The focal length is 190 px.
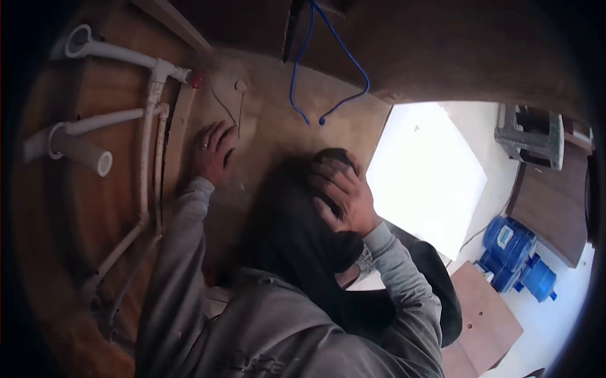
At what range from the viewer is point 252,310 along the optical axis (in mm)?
255

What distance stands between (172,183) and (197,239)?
0.238 meters

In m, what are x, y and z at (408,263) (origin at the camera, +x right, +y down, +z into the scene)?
(0.213, 0.134, 0.346)

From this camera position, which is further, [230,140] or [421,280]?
[230,140]

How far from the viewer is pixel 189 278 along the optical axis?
0.743 feet

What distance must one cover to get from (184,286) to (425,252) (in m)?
0.623

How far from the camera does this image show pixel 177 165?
1.420ft

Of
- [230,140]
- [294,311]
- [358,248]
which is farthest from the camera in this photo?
[358,248]

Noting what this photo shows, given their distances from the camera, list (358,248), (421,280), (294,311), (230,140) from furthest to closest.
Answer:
(358,248)
(230,140)
(421,280)
(294,311)

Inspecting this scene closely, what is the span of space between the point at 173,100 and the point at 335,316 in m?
0.682

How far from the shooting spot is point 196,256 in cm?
27.7

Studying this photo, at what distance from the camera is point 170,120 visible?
1.243ft

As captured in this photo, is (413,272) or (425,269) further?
(425,269)

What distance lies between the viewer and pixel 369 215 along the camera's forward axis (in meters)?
0.361

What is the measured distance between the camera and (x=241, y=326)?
209 millimetres

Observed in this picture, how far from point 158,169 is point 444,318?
82.0 cm

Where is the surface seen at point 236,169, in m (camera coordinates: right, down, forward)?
(-0.182, -0.076, 0.478)

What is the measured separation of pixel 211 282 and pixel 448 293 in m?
0.707

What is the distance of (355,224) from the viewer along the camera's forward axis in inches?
13.80

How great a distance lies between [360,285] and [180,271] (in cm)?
82.0

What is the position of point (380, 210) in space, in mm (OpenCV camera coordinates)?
(244, 37, 600)

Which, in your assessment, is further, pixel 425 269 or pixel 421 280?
pixel 425 269

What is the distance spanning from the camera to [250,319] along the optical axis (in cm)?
23.0
